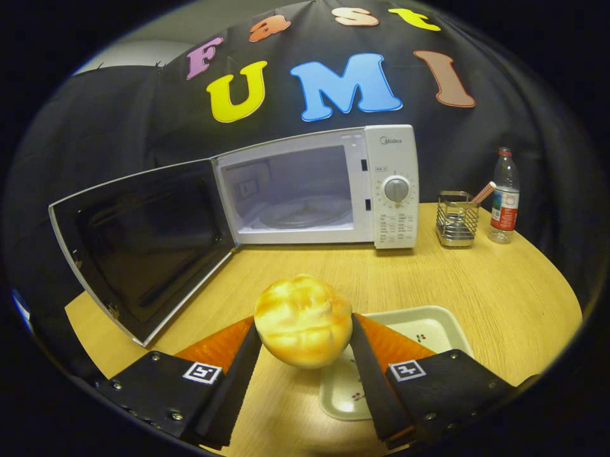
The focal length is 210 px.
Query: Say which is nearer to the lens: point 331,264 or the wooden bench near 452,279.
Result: the wooden bench near 452,279
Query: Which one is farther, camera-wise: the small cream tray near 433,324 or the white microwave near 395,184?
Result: the white microwave
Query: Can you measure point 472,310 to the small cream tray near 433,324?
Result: about 0.065 meters
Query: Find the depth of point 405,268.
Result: about 0.298 meters
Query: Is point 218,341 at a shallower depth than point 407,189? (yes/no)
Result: yes
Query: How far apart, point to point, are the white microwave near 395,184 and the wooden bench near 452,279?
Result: about 0.186 meters
